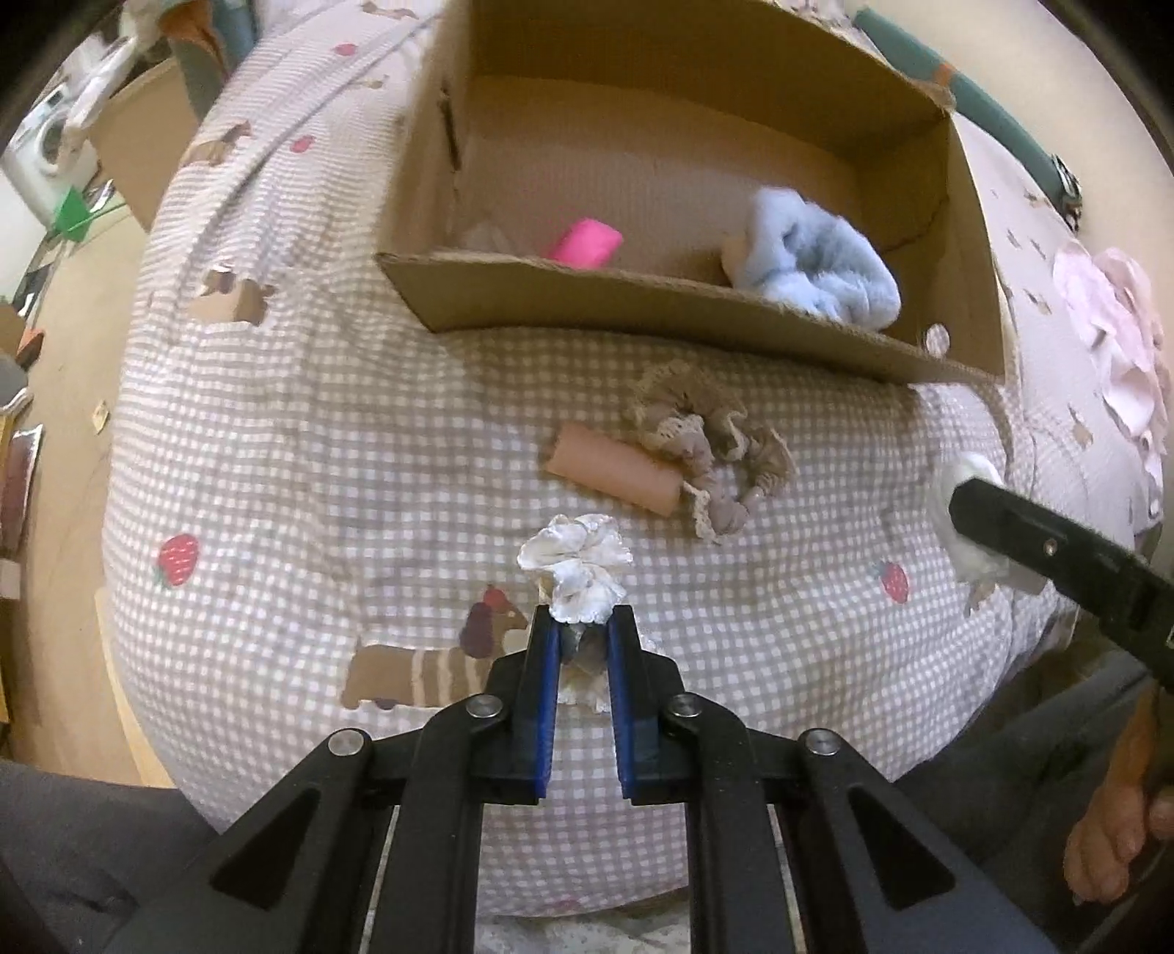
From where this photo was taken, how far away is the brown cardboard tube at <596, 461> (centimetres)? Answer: 16.7 centimetres.
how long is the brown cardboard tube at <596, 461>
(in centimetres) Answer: 5.0 centimetres.
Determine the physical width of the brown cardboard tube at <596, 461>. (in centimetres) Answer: 2.0 centimetres.
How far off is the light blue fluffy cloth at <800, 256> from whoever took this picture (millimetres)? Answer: 175 millimetres.
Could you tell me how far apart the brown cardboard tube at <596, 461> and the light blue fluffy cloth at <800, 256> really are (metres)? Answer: 0.142 metres.
